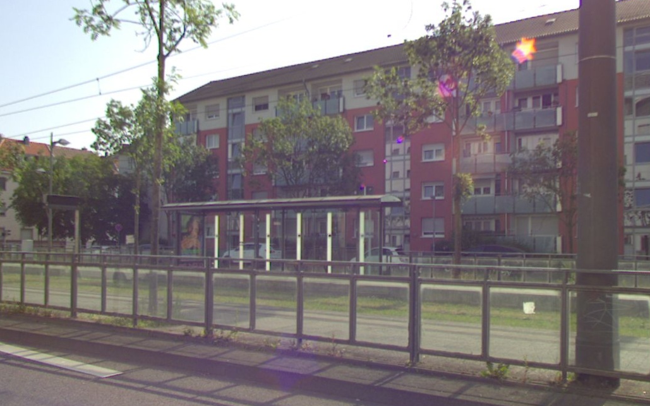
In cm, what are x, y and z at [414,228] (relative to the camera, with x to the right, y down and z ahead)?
(635, 176, 4504)

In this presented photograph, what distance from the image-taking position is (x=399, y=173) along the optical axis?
49.2 meters

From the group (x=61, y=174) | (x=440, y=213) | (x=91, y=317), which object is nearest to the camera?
(x=91, y=317)

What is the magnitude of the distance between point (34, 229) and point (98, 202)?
10972 mm

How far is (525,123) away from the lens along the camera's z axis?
1610 inches

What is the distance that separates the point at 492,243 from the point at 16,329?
34.1 meters

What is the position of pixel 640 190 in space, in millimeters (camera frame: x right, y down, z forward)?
(18410, -705, 37245)

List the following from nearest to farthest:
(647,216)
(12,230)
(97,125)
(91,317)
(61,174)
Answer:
(91,317) → (97,125) → (647,216) → (61,174) → (12,230)

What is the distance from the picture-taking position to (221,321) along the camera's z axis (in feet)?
30.5

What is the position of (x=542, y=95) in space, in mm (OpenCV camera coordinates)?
(14117, -6750, 41520)

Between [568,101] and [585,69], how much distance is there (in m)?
36.8

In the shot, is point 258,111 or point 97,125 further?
point 258,111

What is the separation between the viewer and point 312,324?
8.81 metres

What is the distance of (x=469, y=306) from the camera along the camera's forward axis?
1517 cm

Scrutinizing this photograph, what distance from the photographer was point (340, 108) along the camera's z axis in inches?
1940

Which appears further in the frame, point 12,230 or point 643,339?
point 12,230

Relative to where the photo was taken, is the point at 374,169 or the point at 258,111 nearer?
the point at 374,169

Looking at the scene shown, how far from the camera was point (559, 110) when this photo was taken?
39.7 meters

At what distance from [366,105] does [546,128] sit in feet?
44.4

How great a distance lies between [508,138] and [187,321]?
1445 inches

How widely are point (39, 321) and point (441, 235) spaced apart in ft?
122

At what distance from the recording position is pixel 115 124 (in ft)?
83.9

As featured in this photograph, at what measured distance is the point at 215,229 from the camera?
24.6m
